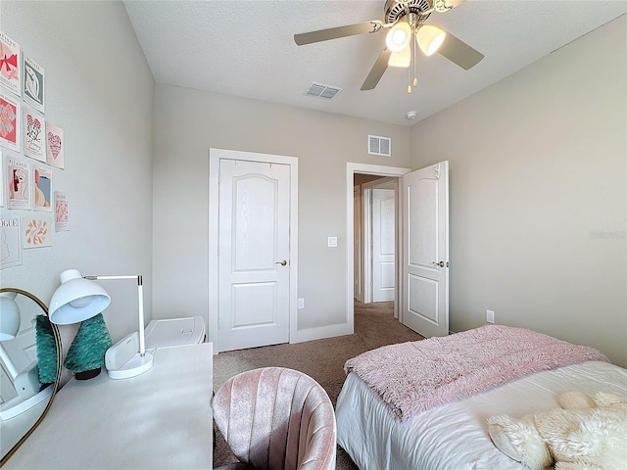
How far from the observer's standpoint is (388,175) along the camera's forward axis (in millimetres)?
3455

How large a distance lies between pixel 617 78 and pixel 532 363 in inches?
77.2

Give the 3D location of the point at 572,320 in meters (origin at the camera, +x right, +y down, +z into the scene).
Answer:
(1.96, 0.65, 1.95)

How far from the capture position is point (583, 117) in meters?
1.89

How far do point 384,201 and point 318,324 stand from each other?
272cm

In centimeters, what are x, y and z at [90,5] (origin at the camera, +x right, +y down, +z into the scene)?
(-100, -104, 117)

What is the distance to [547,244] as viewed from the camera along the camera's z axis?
211 cm

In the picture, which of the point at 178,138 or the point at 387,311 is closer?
the point at 178,138

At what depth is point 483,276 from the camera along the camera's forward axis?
261cm

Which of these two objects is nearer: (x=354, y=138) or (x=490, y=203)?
(x=490, y=203)

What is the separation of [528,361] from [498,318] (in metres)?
1.32

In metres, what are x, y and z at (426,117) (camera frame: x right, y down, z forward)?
(1.41, -1.47, 3.23)

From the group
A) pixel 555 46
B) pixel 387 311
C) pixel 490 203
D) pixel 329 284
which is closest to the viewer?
pixel 555 46

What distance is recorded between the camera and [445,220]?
9.08 ft

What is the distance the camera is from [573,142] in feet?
6.39

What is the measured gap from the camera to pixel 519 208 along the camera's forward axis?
2.30 metres

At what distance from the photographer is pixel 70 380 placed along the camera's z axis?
97 cm

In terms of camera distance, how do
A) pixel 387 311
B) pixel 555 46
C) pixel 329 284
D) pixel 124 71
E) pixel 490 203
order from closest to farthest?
pixel 124 71 → pixel 555 46 → pixel 490 203 → pixel 329 284 → pixel 387 311

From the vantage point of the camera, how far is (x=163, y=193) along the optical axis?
2488 millimetres

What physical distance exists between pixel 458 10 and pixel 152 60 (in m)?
2.32

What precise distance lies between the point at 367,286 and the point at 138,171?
386 cm

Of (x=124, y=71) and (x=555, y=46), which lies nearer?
(x=124, y=71)

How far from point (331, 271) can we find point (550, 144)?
2.31m
